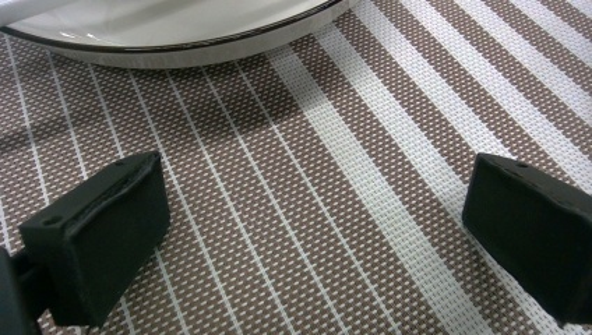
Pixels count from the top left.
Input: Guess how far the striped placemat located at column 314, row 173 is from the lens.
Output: 10.1 cm
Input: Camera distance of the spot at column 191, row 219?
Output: 9.4 cm
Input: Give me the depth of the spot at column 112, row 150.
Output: 10.3 cm
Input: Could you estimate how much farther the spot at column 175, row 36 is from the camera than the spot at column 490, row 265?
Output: 3.0 cm
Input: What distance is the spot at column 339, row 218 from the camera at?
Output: 9.5 cm
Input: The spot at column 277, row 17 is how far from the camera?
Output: 12.3 cm
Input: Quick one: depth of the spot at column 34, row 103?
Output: 11.0 cm
